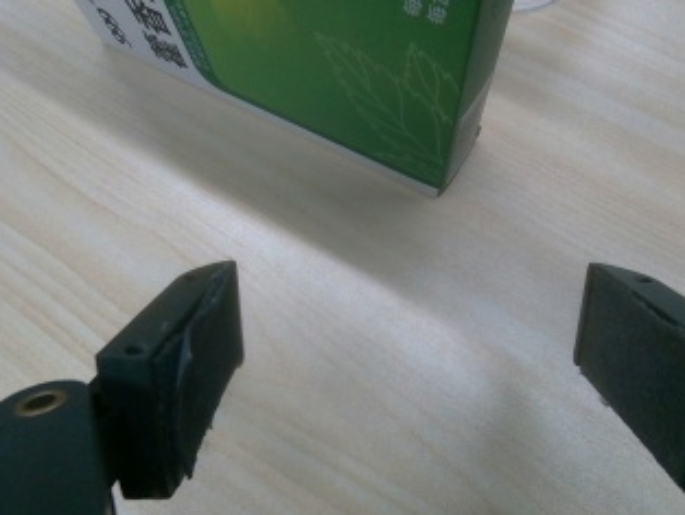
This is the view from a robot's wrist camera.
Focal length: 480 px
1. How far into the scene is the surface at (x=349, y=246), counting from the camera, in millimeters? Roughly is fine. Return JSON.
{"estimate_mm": 142}
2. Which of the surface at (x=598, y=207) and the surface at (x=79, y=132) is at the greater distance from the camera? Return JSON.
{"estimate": "surface at (x=79, y=132)"}
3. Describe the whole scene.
Two dark gripper fingers reach in from the lower left and the right, held apart with nothing between them. Beyond them, a mostly green box with a white section, Chinese characters and a leaf outline rests on a light wood-grain surface, partly cut off by the top of the picture. A soft shadow falls on the surface in front of the box.
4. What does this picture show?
It shows the dark, open fingers of a gripper above a pale wood-grain surface, with a green and white box just beyond them.
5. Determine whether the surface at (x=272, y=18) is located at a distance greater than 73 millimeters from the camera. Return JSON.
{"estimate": true}
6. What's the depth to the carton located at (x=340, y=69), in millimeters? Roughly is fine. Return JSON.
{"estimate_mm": 122}
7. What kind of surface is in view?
It is a pale surface with a light wood grain.
